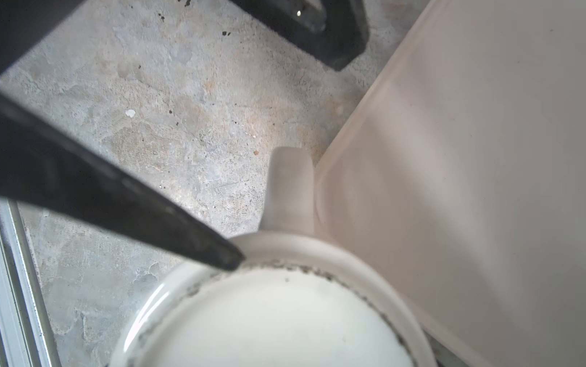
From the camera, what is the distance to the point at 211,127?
204 mm

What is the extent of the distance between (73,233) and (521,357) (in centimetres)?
34.7

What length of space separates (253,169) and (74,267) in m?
0.17

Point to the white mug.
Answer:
(275, 339)

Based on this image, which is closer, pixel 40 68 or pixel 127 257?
pixel 127 257

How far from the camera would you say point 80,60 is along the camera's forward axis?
22.5 centimetres

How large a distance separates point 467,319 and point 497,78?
0.527 ft

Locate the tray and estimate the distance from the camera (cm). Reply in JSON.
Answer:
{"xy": [502, 150], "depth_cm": 18.4}

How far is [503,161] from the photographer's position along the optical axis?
0.18m

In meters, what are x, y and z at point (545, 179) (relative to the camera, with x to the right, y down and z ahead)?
(0.170, -0.002, 0.180)

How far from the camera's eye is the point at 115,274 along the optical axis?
0.19 meters

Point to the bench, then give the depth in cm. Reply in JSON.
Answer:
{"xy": [163, 113], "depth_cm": 21.0}

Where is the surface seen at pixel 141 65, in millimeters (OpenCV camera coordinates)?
(-142, -101, 219)

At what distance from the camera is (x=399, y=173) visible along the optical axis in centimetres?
18.7

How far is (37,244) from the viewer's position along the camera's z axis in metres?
0.20

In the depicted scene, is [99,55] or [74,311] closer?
[74,311]

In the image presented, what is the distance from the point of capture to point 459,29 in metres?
0.20

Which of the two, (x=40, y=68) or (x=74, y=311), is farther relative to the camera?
(x=40, y=68)

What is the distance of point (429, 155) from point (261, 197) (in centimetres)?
12.9

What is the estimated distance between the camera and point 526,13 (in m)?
0.20
